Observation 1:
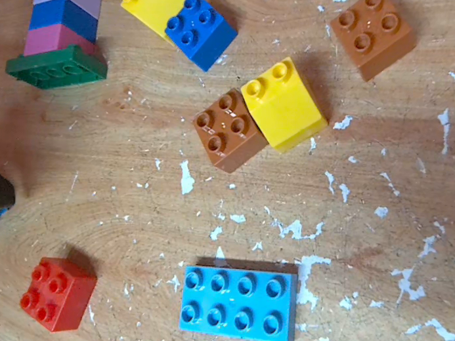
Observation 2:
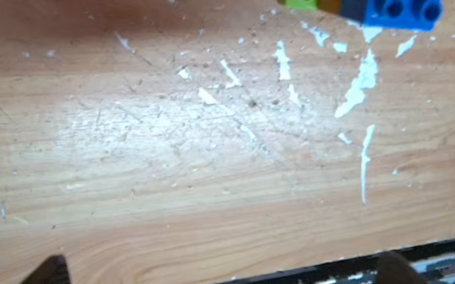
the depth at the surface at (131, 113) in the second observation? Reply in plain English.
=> Close to 17.1 centimetres.
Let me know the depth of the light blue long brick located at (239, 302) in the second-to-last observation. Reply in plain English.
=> The depth is 23.3 centimetres.
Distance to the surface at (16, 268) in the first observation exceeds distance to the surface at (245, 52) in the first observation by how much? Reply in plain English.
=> The surface at (16, 268) in the first observation is 5.1 centimetres farther back.
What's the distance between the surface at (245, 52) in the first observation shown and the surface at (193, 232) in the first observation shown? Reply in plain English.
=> 10.9 centimetres
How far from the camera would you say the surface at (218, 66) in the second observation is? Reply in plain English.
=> 17.1 centimetres, roughly.
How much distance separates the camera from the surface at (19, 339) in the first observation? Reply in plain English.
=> Maybe 31.4 centimetres.
